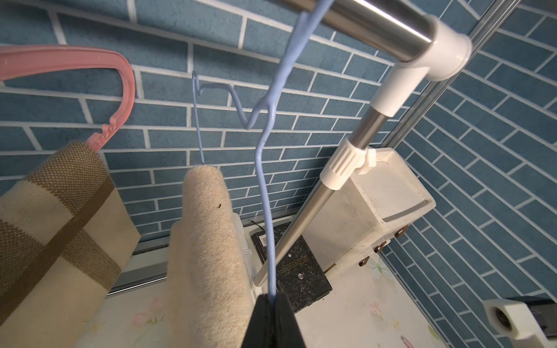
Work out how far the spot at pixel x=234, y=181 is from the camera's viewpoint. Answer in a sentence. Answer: Relative to the camera, the spot at pixel x=234, y=181 sits at a depth of 0.468 m.
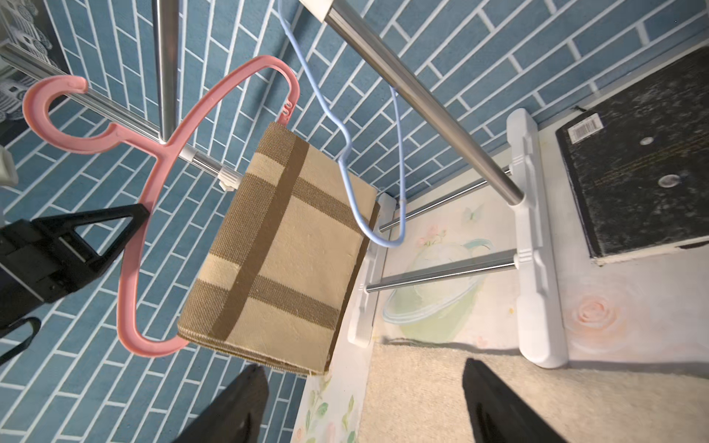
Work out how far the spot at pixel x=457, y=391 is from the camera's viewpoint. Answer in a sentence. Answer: Relative to the camera, the spot at pixel x=457, y=391 sits at a depth of 0.345 m.
